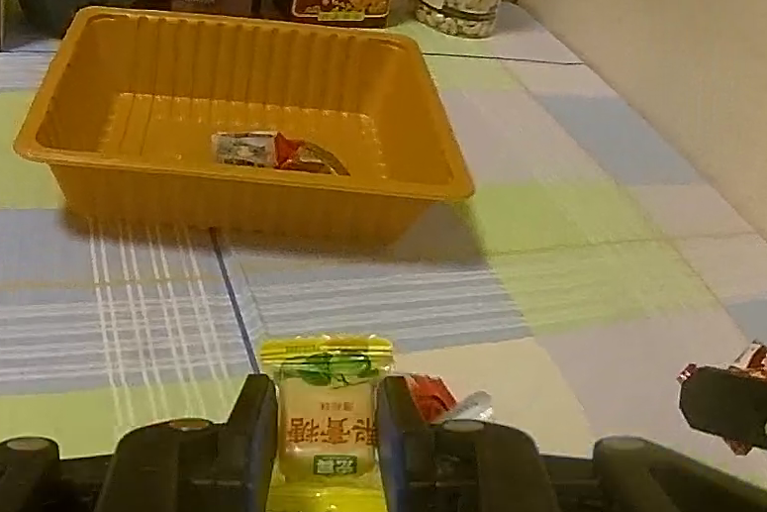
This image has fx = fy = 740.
width of the orange tray in scene (millimeters): 273
